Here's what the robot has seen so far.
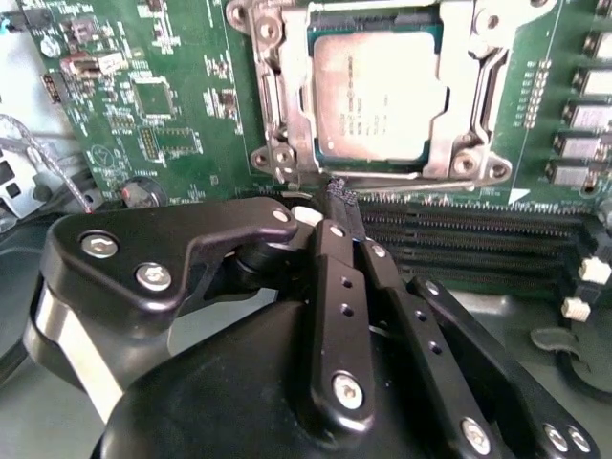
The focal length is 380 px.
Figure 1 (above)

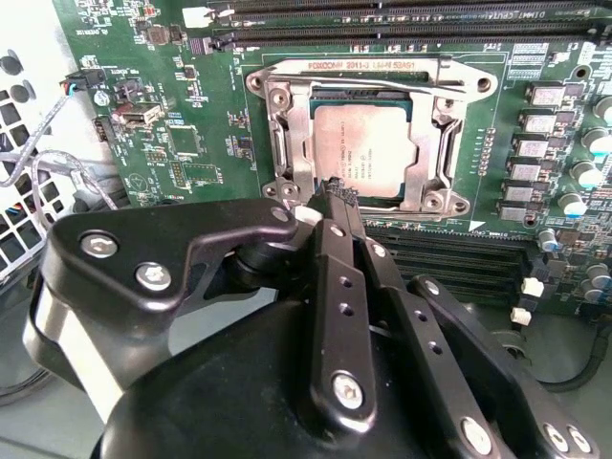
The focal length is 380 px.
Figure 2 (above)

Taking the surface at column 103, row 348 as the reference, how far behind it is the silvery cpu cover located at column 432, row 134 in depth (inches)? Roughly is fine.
4
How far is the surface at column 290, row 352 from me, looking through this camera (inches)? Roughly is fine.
3
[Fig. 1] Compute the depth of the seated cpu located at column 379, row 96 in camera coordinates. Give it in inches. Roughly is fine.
5
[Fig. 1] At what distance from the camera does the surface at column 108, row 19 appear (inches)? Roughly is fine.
6
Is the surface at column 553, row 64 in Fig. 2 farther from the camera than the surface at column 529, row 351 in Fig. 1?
no
